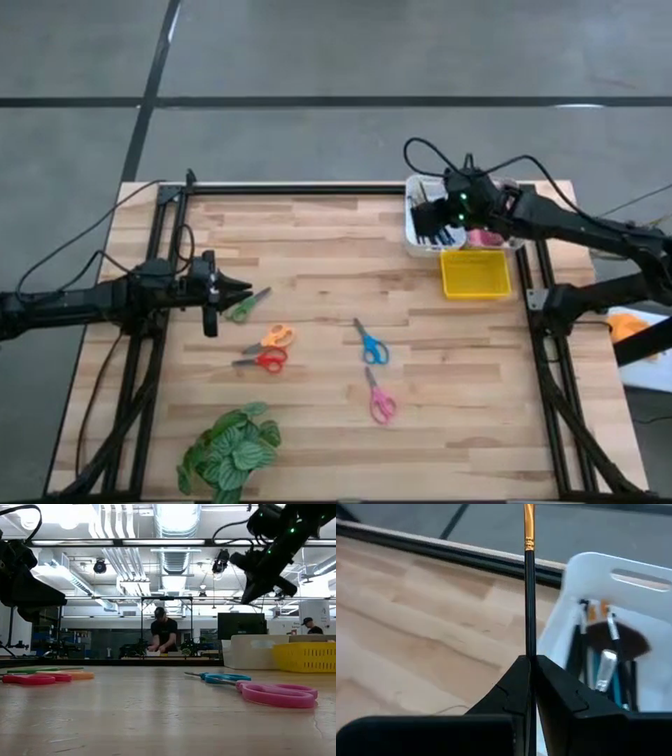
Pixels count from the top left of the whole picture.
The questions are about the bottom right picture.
need distance the surface at column 490, row 635 to the surface at column 383, row 635
Use a full sentence. The direct distance between the surface at column 490, row 635 and the surface at column 383, row 635 works out to 179 mm.
need distance the surface at column 379, row 572 to the surface at column 637, row 661
Use a full sentence. The direct distance between the surface at column 379, row 572 and the surface at column 637, row 661 works out to 442 mm.
need distance the surface at column 560, row 652 to the surface at column 439, row 558
Use a full sentence. The direct distance between the surface at column 560, row 652 and the surface at column 439, row 558 works out to 264 mm.
the depth at the surface at column 567, row 568? Use a full sentence. From the viewpoint of this photo, the surface at column 567, row 568 is 233 mm away.
